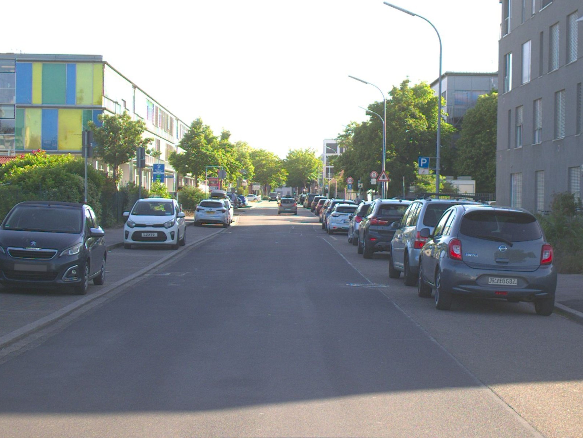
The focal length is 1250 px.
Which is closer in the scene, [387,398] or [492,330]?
[387,398]

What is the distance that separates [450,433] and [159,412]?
2.08 m

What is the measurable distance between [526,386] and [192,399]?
2909mm

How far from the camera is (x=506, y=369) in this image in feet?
38.3

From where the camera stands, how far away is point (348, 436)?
8141mm

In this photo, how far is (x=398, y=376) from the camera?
35.7ft

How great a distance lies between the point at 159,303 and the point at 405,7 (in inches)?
1257

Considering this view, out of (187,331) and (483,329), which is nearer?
(187,331)

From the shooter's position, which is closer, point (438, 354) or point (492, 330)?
point (438, 354)

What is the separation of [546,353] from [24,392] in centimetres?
579

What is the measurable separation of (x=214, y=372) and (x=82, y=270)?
28.8ft

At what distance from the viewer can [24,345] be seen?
13.3 m

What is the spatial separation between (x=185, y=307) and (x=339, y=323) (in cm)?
310

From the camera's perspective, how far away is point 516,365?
12018mm

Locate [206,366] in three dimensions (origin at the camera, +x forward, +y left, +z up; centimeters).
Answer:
(1135, 77, -133)

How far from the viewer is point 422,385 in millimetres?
10545

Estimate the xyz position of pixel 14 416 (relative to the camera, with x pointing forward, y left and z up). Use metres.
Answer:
(8.73, 1.94, -1.37)

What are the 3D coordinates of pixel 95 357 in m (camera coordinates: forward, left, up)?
(12.03, 1.89, -1.33)

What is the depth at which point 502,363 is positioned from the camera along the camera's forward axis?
1203 centimetres

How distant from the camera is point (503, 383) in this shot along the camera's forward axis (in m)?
10.7

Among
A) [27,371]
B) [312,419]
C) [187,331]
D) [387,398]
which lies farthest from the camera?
[187,331]

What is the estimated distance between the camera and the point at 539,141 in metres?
71.1

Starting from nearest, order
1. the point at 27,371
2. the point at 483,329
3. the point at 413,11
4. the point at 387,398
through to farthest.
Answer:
the point at 387,398, the point at 27,371, the point at 483,329, the point at 413,11
